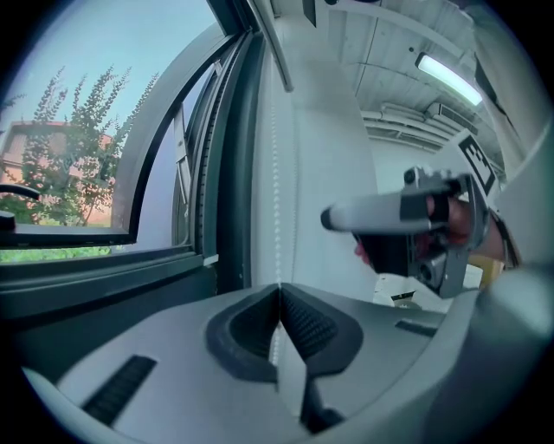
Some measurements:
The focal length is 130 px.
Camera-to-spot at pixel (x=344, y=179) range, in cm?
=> roughly 20.7 centimetres
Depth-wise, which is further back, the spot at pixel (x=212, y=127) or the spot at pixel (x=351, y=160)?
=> the spot at pixel (x=351, y=160)
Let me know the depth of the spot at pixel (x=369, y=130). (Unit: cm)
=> roughly 148.8 centimetres
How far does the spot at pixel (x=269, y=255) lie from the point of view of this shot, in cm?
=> roughly 22.9 centimetres
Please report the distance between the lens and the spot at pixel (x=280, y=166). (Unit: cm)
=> roughly 23.2 centimetres
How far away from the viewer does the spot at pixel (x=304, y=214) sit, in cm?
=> roughly 22.1 centimetres
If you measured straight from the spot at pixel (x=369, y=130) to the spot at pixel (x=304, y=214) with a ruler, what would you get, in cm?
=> roughly 228.4 centimetres
